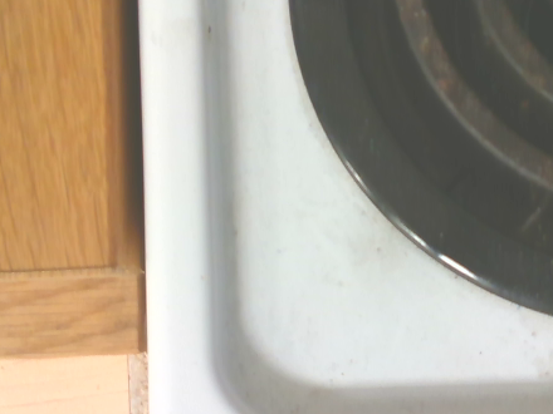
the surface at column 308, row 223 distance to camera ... 8.0 inches
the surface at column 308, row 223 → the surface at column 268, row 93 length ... 1.5 inches
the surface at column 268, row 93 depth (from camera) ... 8.1 inches
